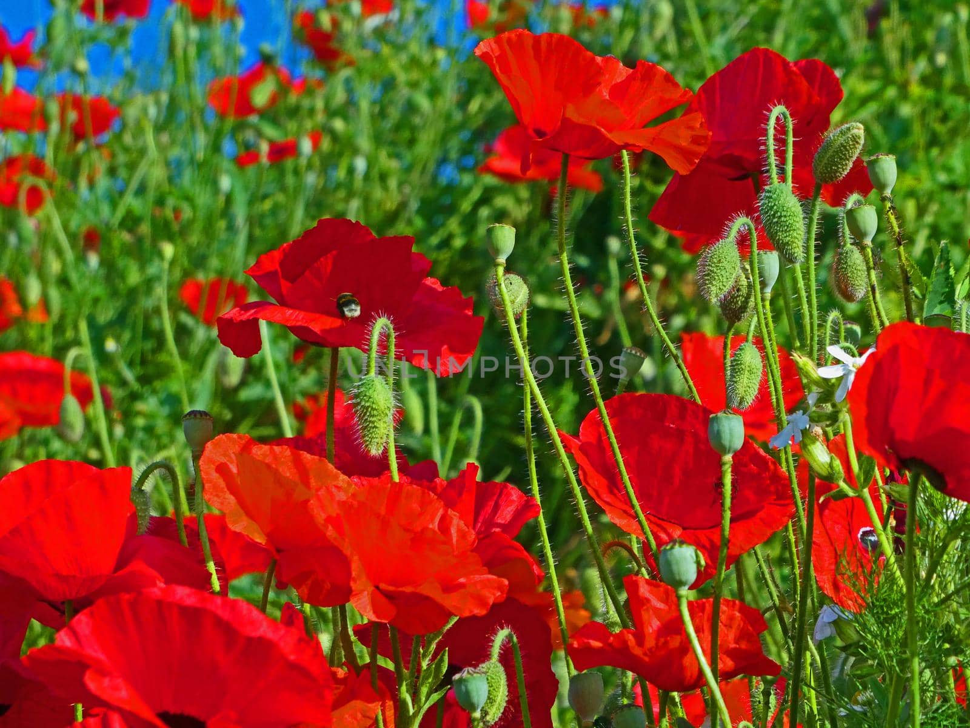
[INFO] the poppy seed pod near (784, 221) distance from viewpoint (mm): 514
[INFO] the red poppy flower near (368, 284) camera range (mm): 569
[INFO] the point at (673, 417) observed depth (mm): 534
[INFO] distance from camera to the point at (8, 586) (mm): 485
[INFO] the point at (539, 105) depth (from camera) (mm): 572
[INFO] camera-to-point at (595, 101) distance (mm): 554
